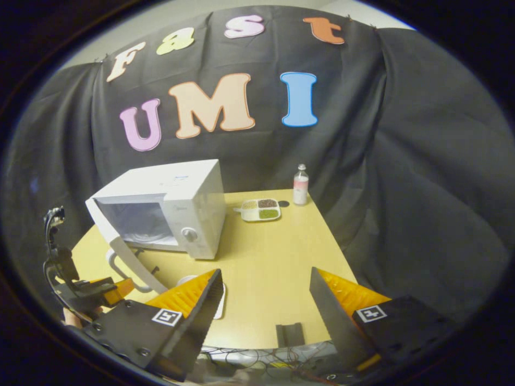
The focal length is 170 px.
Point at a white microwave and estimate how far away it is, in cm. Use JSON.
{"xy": [171, 209], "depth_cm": 40.2}
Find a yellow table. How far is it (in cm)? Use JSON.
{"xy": [274, 255], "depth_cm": 52.0}
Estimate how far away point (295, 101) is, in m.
0.64
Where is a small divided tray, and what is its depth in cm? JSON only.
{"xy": [261, 209], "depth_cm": 73.6}
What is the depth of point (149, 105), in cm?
61.0
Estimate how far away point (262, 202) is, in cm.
78.4
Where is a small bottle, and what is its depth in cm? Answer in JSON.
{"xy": [300, 185], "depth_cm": 70.2}
